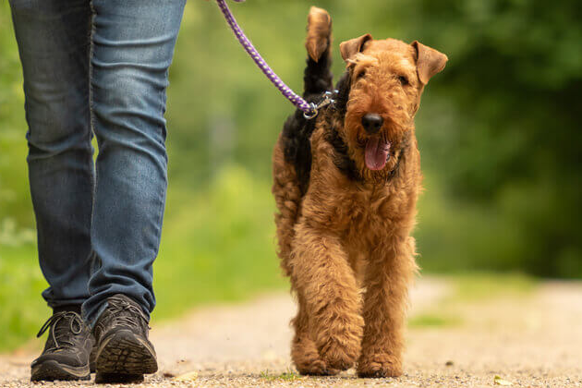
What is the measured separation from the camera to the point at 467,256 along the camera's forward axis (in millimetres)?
42232

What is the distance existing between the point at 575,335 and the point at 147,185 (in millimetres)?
6952

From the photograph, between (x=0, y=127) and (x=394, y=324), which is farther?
(x=0, y=127)

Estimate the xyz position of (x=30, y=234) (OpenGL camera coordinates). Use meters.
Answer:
(-1.42, -0.22, -10.24)

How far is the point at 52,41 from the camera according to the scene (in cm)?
656

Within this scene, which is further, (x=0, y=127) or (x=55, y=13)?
(x=0, y=127)

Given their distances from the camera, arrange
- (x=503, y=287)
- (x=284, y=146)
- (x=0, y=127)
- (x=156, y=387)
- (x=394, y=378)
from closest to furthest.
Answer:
(x=156, y=387) → (x=394, y=378) → (x=284, y=146) → (x=0, y=127) → (x=503, y=287)

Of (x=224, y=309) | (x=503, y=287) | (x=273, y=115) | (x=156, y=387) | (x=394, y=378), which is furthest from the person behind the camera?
(x=273, y=115)

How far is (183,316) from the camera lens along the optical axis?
14.4 metres

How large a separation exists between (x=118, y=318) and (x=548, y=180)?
3398 cm

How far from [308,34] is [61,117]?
4.50 ft

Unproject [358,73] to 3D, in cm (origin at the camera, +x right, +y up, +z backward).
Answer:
(25, 45, -695)

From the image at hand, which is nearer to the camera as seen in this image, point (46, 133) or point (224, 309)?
point (46, 133)

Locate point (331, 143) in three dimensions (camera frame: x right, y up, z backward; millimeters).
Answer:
(151, 190, -7029)

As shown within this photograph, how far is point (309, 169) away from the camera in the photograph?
747cm

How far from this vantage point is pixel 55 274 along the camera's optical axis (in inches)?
273

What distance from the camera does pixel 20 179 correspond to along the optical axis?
728 inches

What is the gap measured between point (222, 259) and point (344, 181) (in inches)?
559

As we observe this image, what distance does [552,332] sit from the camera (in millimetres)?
13072

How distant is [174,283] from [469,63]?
18391 millimetres

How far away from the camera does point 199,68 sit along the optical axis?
42865mm

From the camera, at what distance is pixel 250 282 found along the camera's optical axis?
20.2 metres

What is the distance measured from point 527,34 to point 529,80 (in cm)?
103
